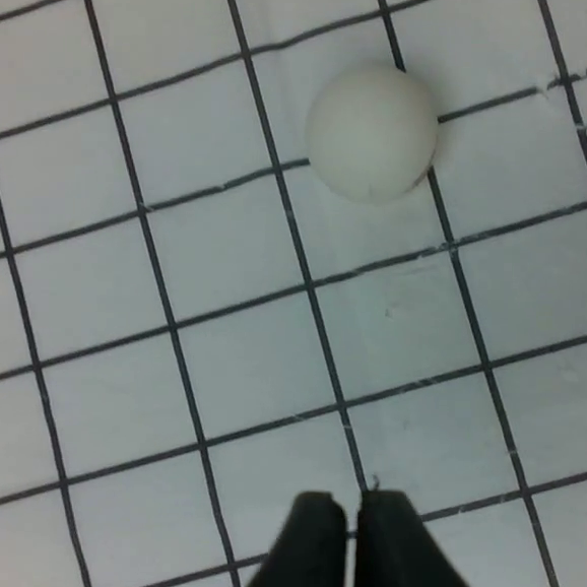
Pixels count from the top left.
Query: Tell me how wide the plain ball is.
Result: Approx. 4.0cm.
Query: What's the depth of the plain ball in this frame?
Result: Approx. 26.5cm.
